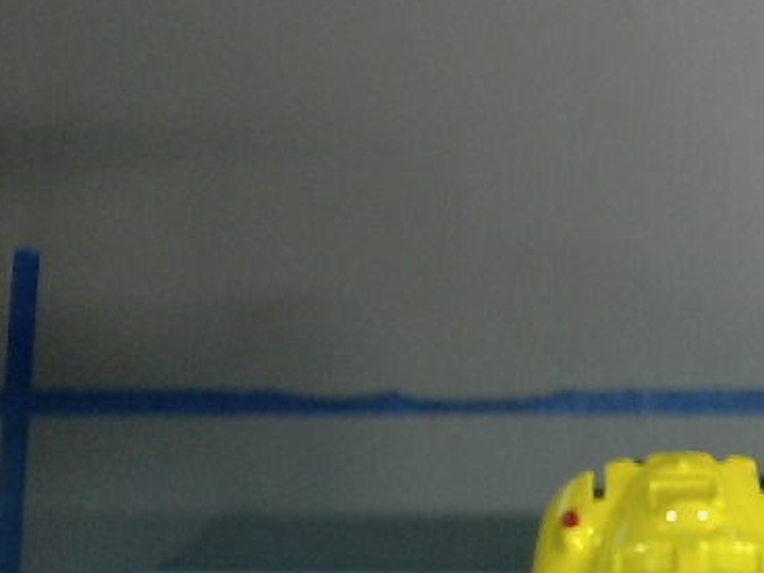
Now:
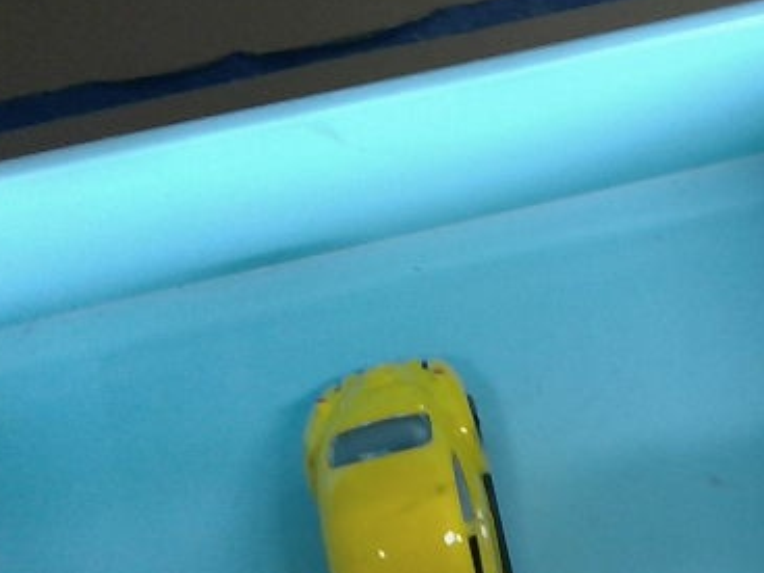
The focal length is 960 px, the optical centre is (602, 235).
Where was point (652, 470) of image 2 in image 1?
out of view
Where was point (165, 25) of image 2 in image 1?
[342, 356]
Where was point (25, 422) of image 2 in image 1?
out of view
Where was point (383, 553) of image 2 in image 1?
out of view
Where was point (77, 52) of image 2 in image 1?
[269, 364]
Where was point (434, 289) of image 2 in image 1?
out of view
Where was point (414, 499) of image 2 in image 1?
out of view
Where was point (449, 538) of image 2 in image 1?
out of view
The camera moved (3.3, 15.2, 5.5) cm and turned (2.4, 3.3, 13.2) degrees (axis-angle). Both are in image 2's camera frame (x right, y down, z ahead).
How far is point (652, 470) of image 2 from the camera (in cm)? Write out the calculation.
In image 1: out of view, so can't triangulate
Depth by eye ≈ 28.4 cm
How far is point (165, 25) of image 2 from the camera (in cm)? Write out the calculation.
In image 1: (342, 356)
Lens distortion: small
Without the rotation = (342, 356) rotated by (-2.4, -3.3, -13.2) degrees = (320, 463)
Disparity in y = 463 − 25 = 438 px
Pixels from centre = 463 − 235 = 228 px
Depth = (focal length × move down − pixels from centre × move ahead) / disparity = (960 × 15.2 − 228 × 5.5) / 438 = (14592 − 1254) / 438 = 13338 / 438 = 30.5 cm
